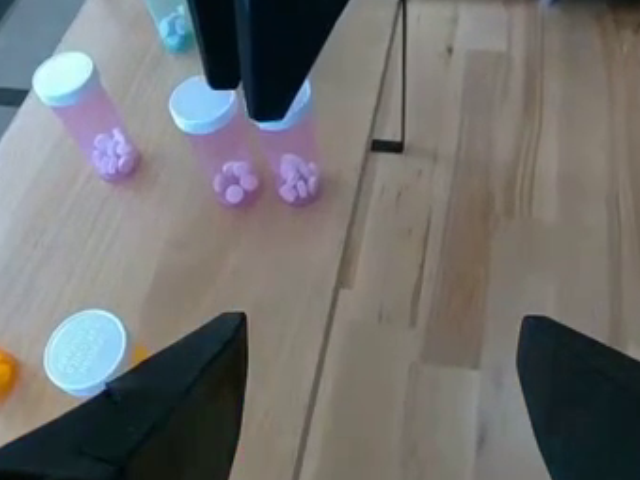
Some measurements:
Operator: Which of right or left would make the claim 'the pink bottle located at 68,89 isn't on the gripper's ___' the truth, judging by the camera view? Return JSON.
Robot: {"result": "right"}
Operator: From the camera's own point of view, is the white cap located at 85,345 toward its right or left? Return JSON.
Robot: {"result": "left"}
